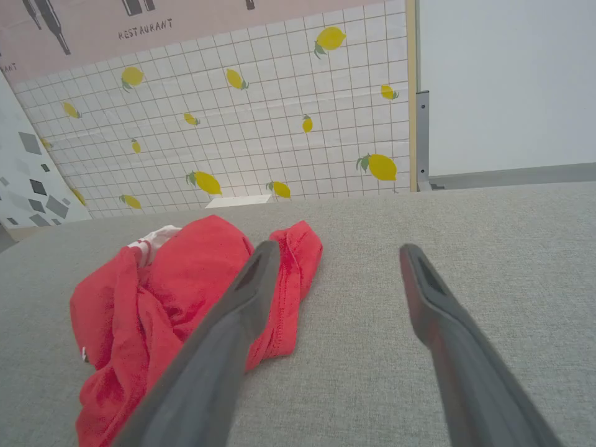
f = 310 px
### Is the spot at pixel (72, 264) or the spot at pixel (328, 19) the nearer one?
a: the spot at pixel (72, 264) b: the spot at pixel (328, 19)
a

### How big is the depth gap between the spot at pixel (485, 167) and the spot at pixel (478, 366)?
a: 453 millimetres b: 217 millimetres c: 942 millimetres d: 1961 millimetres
c

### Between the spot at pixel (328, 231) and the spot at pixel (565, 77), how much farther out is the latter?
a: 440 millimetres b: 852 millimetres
a

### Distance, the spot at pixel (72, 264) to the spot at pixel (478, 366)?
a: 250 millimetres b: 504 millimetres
b

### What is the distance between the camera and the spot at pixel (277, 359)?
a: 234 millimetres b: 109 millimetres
a

